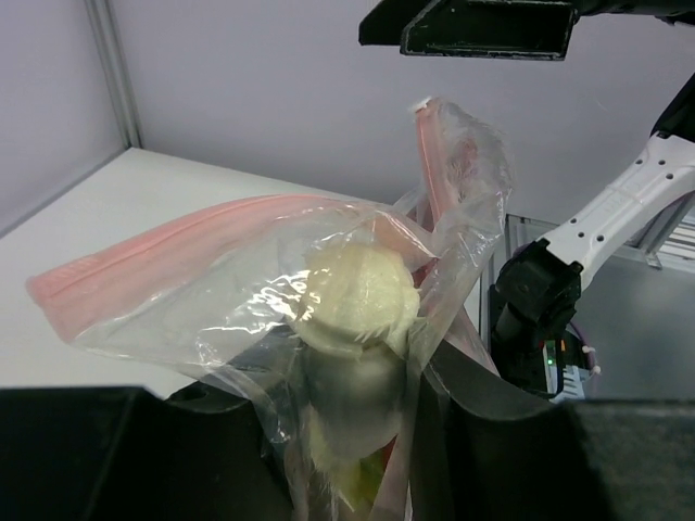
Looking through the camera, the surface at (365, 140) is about 77.2 cm away.
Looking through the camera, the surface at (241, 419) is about 6.3 cm away.
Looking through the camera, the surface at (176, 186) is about 76.9 cm away.
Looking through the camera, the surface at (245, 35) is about 70.0 cm away.
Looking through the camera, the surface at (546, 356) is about 54.8 cm away.
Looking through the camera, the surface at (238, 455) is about 6.2 cm away.
